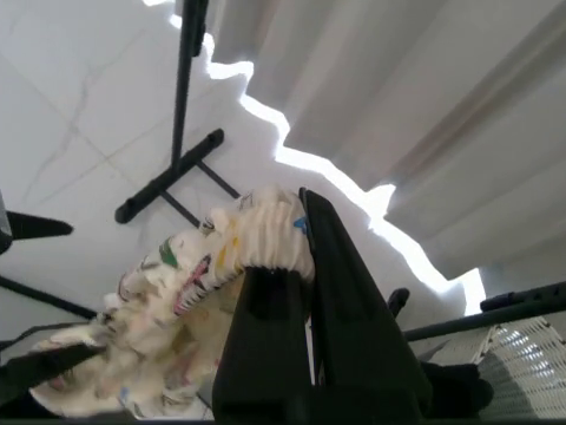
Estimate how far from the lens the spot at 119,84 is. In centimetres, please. 113.1cm
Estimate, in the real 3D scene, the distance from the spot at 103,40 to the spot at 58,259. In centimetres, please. 71.2cm
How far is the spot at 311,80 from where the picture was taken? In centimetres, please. 108.3cm
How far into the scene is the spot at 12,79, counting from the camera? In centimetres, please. 102.5cm
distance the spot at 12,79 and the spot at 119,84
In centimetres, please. 28.7cm
